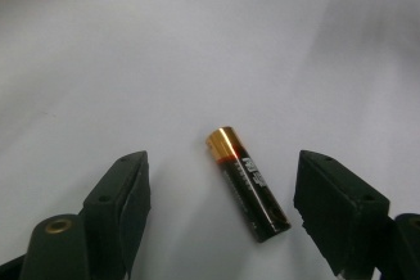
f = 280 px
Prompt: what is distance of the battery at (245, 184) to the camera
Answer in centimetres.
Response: about 11.2 centimetres

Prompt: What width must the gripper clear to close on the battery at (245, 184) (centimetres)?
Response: about 1.4 centimetres

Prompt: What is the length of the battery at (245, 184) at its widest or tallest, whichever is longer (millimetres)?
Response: about 49 millimetres

